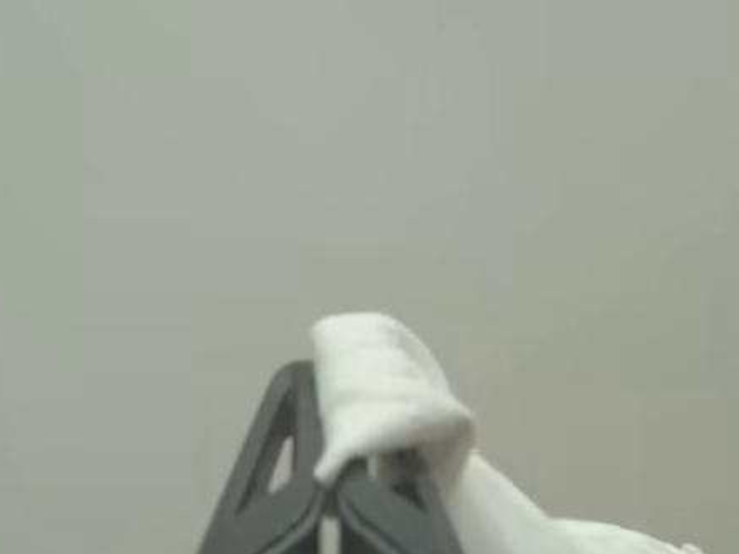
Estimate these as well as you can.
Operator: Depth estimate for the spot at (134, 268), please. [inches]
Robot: 21 inches
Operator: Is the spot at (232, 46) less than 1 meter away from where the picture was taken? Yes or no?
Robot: Yes
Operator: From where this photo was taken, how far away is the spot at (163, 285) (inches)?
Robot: 21 inches
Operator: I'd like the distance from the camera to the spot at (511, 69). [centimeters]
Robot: 60 centimeters
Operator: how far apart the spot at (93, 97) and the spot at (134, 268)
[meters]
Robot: 0.11 meters
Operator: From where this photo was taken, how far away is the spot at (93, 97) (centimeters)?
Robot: 52 centimeters
